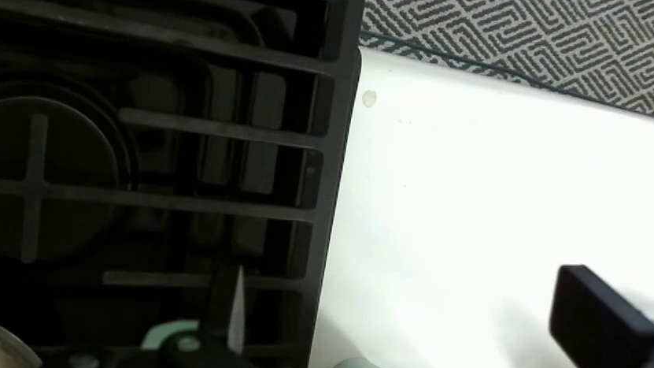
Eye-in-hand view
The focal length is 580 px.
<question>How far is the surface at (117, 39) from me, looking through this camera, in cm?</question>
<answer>36.3 centimetres</answer>
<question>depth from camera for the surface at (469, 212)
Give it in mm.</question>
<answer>512 millimetres</answer>
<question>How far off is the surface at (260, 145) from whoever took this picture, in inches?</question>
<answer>16.4 inches</answer>
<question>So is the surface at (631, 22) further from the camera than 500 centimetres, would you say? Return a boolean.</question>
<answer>False</answer>
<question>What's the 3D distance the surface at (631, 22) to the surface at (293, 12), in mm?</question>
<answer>1807 millimetres</answer>
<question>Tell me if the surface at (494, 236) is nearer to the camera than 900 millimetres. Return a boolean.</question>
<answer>True</answer>
